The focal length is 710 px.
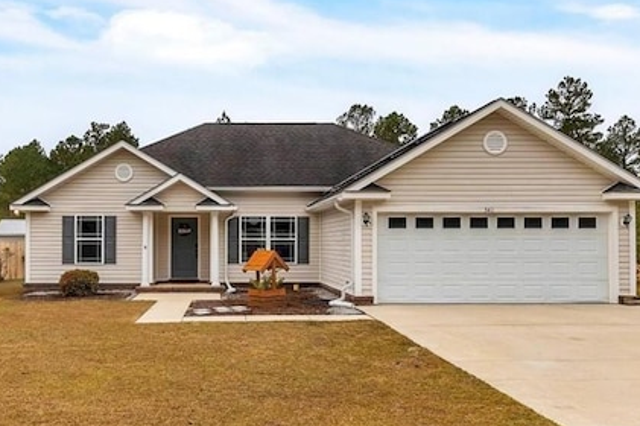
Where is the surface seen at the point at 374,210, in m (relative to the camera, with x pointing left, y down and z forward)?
(-1.22, -0.05, 15.84)

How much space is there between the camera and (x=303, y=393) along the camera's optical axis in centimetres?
715

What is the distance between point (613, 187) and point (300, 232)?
9.20 m

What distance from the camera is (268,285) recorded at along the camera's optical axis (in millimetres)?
18416

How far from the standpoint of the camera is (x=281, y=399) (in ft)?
22.6

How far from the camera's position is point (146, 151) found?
23468 millimetres

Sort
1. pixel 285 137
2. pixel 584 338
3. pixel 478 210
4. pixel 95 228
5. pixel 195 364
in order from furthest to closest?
pixel 285 137 > pixel 95 228 > pixel 478 210 > pixel 584 338 > pixel 195 364

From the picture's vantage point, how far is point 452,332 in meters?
11.4

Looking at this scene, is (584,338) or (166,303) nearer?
(584,338)

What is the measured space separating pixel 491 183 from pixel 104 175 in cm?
1106

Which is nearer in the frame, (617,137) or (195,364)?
(195,364)

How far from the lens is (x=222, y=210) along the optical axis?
19.9 m

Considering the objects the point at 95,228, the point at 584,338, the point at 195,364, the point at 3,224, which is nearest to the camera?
the point at 195,364

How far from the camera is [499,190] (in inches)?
633

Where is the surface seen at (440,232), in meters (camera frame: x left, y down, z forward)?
(-2.72, 0.43, 16.11)

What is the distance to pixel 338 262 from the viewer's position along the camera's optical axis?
18510 millimetres

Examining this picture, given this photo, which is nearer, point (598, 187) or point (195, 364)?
point (195, 364)

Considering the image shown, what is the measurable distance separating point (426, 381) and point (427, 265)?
845 centimetres

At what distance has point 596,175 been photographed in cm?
1628

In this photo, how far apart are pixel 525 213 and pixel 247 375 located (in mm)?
9908

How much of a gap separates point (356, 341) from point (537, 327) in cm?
341

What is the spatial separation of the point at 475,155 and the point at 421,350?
7.56 m

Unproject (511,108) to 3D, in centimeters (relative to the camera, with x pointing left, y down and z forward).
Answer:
(-430, -233, 1591)
